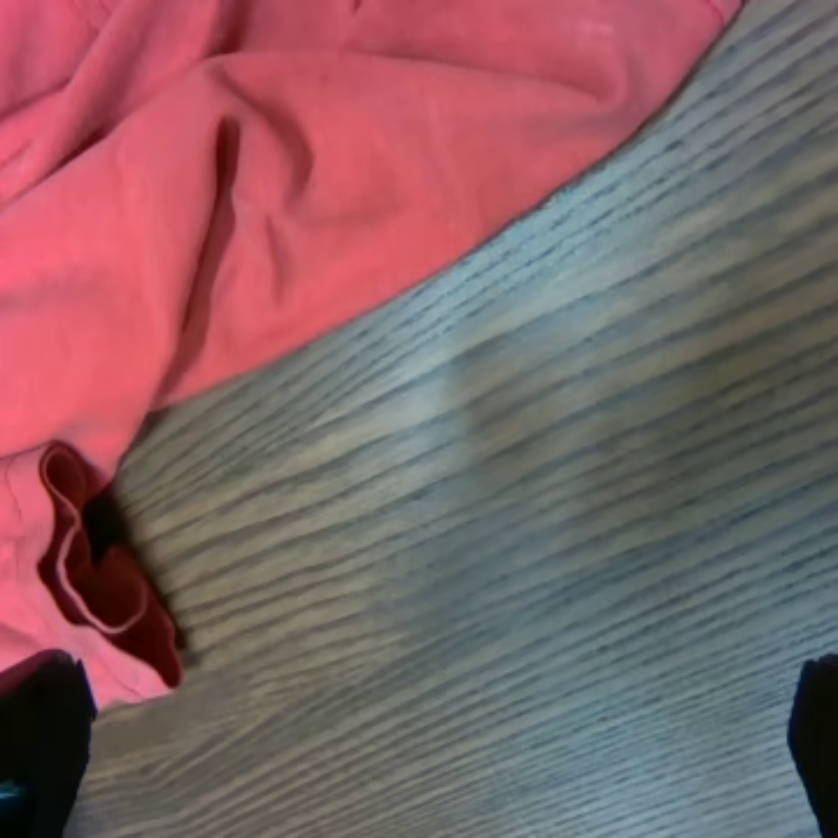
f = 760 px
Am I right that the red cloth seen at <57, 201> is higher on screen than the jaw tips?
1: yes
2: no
1
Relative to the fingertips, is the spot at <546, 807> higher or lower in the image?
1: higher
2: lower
2
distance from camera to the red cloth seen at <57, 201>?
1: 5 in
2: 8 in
2
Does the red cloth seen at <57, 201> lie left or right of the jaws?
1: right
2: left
2
